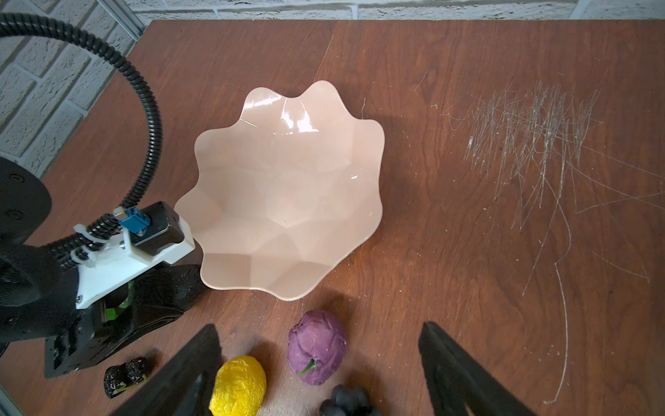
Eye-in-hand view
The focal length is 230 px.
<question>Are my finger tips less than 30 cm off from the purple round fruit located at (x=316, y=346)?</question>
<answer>Yes</answer>
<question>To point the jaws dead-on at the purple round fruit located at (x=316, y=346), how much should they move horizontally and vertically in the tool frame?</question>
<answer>0.1 cm left and 11.7 cm down</answer>
